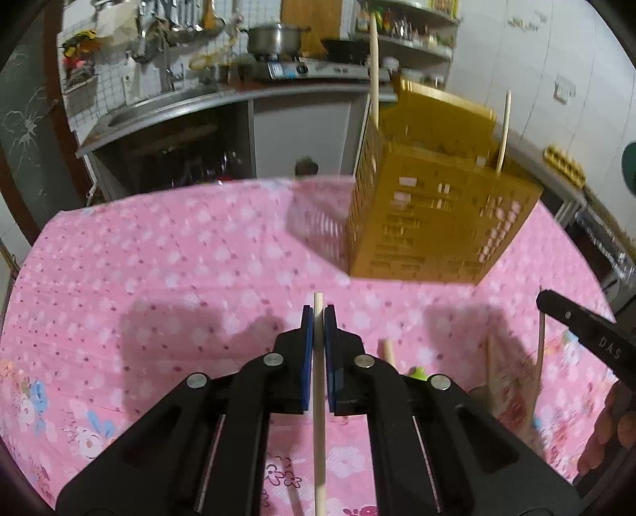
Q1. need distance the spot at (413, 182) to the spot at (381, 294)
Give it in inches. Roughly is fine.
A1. 4 in.

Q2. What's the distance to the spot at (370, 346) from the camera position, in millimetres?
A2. 178 mm.

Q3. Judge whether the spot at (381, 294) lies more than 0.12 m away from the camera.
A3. Yes.

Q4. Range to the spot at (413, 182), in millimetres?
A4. 145 mm.

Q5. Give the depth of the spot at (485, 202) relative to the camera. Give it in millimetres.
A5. 150 mm.

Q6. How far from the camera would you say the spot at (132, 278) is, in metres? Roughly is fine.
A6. 0.19 m.

